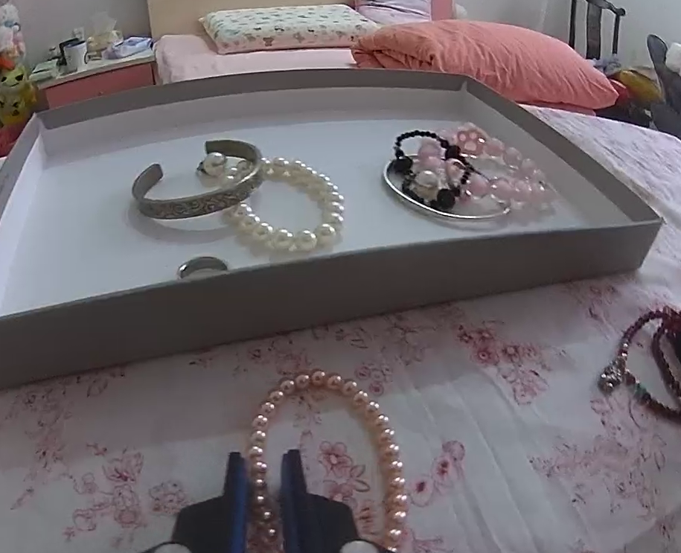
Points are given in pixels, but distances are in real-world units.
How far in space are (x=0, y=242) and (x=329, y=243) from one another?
15.2cm

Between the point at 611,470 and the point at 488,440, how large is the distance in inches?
2.02

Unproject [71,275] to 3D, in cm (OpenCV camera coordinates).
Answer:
(-11.5, -0.4, 17.4)

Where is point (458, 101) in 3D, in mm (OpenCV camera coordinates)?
(98, -144, 346)

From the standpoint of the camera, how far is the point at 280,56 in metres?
1.485

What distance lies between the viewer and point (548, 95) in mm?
1146

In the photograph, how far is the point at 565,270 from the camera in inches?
7.63

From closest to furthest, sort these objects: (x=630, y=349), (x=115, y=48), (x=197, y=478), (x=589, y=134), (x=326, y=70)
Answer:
(x=197, y=478)
(x=630, y=349)
(x=326, y=70)
(x=589, y=134)
(x=115, y=48)

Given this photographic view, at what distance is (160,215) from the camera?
0.658 feet

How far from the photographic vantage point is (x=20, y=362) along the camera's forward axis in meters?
0.122

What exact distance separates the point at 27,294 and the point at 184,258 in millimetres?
72

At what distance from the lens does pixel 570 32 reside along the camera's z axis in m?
2.041

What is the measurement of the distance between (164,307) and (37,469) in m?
0.066

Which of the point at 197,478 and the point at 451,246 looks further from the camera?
the point at 451,246

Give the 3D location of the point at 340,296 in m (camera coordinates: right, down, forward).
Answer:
(0.000, 0.007, 0.155)

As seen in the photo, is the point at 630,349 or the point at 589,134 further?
the point at 589,134

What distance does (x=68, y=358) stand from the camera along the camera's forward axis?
0.130 meters

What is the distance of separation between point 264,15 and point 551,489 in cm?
193.9

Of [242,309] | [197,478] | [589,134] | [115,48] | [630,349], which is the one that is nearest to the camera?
[197,478]

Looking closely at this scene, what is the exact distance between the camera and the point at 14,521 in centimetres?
9.4

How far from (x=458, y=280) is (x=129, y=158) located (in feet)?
0.674

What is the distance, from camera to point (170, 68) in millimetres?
1405

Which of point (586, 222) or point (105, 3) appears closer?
point (586, 222)
